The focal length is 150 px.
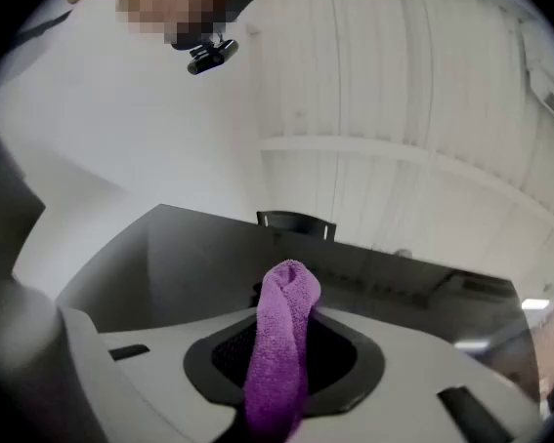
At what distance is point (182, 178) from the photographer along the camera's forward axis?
0.806 metres

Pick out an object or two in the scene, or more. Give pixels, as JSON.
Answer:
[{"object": "cloth", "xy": [282, 354]}, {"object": "screen", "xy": [171, 261]}]

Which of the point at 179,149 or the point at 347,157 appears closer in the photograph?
the point at 179,149

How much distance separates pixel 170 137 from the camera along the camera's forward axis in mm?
677

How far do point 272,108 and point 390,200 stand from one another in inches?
57.67

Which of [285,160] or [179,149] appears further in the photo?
[285,160]

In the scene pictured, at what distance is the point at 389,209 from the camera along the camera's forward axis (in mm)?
1249

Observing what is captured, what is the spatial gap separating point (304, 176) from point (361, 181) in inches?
22.42

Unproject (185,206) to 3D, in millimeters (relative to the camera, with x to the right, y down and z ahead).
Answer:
(-577, -98, 857)

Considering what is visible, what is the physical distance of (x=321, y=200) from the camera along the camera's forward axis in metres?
1.549

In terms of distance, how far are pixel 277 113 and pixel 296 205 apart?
1.001 metres

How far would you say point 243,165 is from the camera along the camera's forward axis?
1.276 metres

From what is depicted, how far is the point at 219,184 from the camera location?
3.539 ft

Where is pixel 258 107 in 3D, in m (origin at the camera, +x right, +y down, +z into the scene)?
(-0.204, -1.153, 1.299)

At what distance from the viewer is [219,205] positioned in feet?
3.641

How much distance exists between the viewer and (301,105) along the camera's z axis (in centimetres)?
115.0

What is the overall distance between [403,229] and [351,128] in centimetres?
116.5
